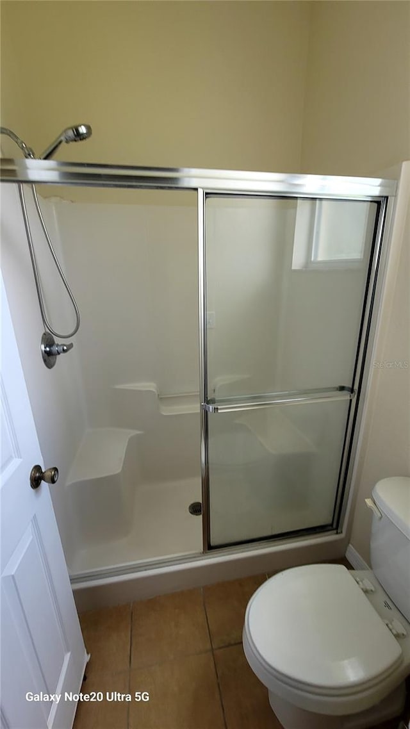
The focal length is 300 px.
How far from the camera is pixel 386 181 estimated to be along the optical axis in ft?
3.56

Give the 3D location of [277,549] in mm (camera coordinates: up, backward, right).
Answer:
(-918, -1487, 358)

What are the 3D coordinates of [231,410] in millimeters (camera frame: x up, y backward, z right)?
(-201, -1295, 115)

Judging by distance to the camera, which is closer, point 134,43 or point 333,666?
point 333,666

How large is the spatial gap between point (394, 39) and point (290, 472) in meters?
1.77

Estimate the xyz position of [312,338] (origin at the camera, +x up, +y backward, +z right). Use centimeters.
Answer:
(12, -142, 51)

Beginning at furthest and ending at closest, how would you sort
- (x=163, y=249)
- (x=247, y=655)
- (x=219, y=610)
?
(x=163, y=249) > (x=219, y=610) > (x=247, y=655)

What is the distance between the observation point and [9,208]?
3.49 feet

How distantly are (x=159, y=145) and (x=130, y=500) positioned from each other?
1973mm

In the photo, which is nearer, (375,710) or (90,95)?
(375,710)

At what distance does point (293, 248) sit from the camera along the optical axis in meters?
1.33

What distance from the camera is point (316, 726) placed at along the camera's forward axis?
91 cm

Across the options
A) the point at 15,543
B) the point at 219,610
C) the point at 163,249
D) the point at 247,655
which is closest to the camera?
the point at 15,543

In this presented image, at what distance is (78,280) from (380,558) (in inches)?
74.9

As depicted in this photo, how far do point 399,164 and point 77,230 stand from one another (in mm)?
1530

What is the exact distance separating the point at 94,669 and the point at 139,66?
264 cm

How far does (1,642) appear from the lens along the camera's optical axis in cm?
62

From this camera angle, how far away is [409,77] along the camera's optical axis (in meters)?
1.01

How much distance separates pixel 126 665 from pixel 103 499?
25.4 inches

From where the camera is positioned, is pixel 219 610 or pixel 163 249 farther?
pixel 163 249

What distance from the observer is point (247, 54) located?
1.53 m

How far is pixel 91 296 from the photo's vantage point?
69.9 inches

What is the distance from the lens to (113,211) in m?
1.68
